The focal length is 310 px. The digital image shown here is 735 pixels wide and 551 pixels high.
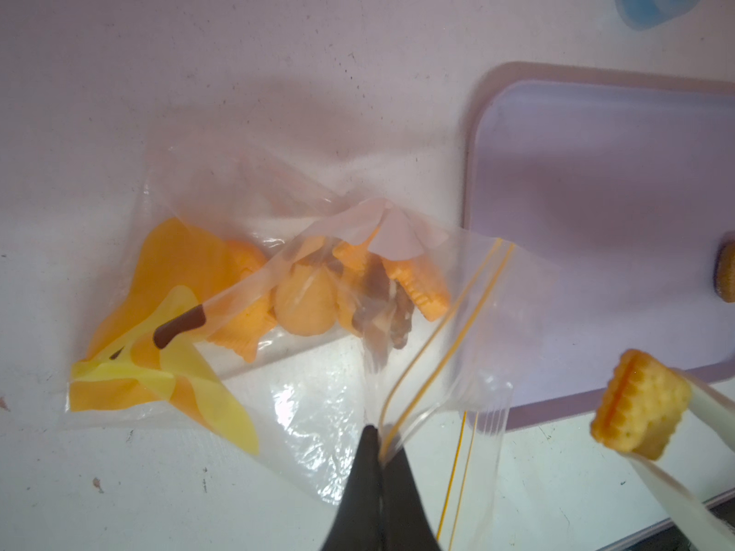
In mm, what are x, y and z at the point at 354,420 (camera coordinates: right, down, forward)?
(-9, 91, 209)

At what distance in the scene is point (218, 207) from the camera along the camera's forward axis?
161 millimetres

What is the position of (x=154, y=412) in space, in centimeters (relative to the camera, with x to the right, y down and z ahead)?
(-12.1, 7.3, 18.1)

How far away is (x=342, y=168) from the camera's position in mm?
170

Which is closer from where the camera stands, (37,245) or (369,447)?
(369,447)

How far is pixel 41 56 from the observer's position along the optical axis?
0.13m

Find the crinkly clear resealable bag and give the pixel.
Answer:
(316, 397)

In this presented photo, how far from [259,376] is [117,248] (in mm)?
95

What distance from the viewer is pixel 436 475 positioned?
9.63 inches

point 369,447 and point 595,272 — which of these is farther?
point 595,272

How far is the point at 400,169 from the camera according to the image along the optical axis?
17.7cm

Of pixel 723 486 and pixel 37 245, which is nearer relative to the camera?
pixel 37 245

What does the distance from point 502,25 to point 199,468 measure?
0.31 meters

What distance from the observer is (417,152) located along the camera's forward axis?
177mm

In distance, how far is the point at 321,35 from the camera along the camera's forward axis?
0.15m

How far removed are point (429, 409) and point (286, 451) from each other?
0.10 meters

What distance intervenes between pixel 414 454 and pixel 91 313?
21.9cm

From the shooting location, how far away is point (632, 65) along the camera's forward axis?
0.20 metres
